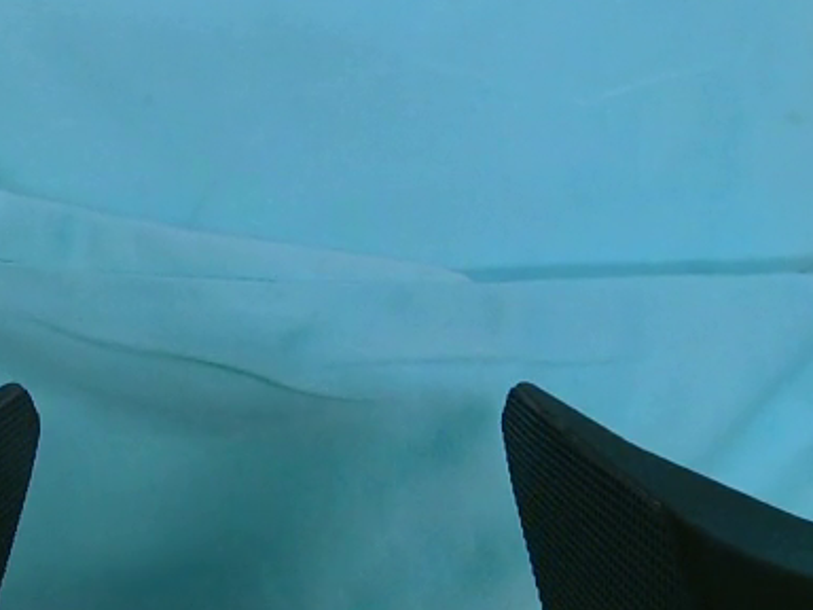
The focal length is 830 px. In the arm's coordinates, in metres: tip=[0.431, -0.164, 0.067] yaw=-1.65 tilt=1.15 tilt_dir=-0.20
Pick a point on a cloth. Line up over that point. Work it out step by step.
Cloth: pixel (267, 121)
Spot straight below the gripper: (217, 432)
Error right in the picture ≈ 0.011 m
Error up in the picture ≈ 0.080 m
Picture right, in the arm's axes = (cos(yaw), sin(yaw)) = (cos(-1.65), sin(-1.65)) = (-0.079, -0.997)
Picture up, in the arm's axes = (-sin(yaw), cos(yaw)) = (0.997, -0.079)
Move = error right × picture right + error up × picture up = 0.011 × (-0.079, -0.997) + 0.080 × (0.997, -0.079) = (0.079, -0.017) m
New position = tip + move = (0.431, -0.164) + (0.079, -0.017) = (0.510, -0.181) m
Distance to move = √(0.079² + (-0.017)²) = 0.081 m
Already lined up (within 0.02 m)? 0.081 ≥ 0.02, so no
